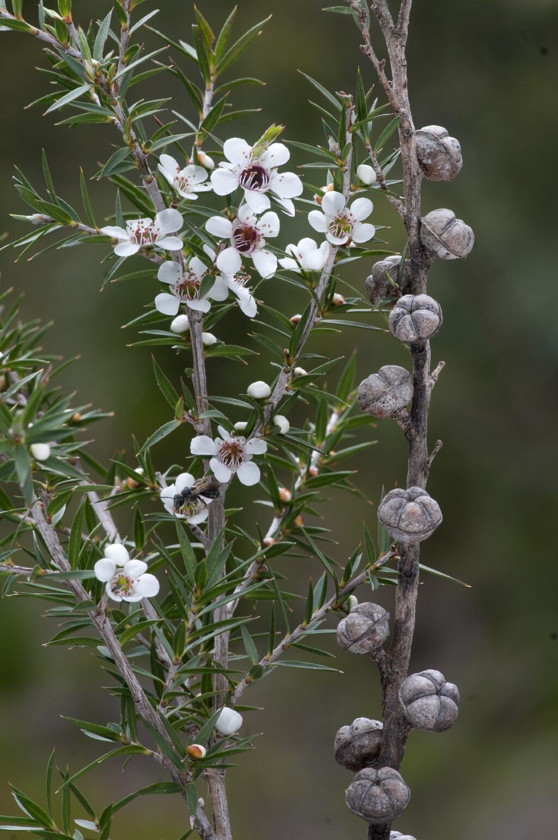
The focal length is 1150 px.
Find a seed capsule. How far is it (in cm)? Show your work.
Position in the image: (377, 795)
Edges: (345, 797), (410, 791)
Span in pixels = sqrt((410 - 345)**2 + (797 - 791)**2) = 65 px
Real span ~ 1.0 cm
Depth = focal length * real span / span in pixels = 1150 * 1.0 / 65 = 17.7 cm
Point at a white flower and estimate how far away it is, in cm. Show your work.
Position in the image: (256, 175)
Edges: (220, 163), (300, 192)
Span in pixels = sqrt((300 - 220)**2 + (192 - 163)**2) = 85 px
Real span ~ 1.3 cm
Depth = focal length * real span / span in pixels = 1150 * 1.3 / 85 = 17.6 cm
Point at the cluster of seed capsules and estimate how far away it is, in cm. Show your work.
Position in the image: (400, 503)
Edges: (390, 836), (430, 125)
Span in pixels = sqrt((430 - 390)**2 + (836 - 125)**2) = 712 px
Real span ~ 10.9 cm
Depth = focal length * real span / span in pixels = 1150 * 10.9 / 712 = 17.6 cm
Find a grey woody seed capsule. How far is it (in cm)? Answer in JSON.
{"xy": [409, 514], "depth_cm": 17.2}
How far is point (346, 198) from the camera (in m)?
0.19
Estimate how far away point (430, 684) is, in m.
0.18
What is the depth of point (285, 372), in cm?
19.2
